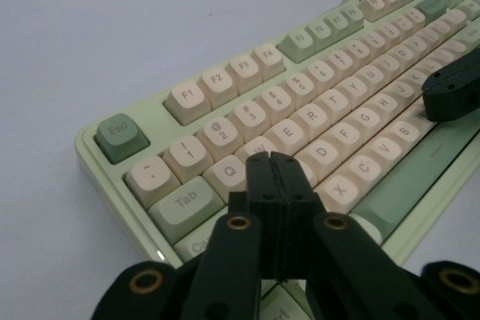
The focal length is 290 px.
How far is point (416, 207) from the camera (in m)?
0.135
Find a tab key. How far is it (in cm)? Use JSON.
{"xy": [186, 202], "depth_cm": 11.9}
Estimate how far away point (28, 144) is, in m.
0.167
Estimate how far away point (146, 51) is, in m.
0.224
